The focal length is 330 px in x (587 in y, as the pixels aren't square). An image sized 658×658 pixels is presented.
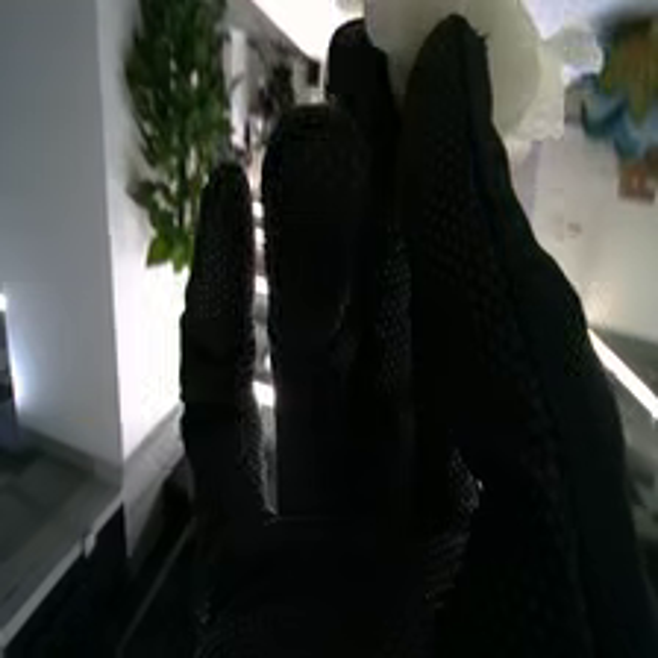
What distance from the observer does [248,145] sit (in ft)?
10.437

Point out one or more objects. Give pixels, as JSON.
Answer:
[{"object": "leafy plant", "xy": [174, 118]}]
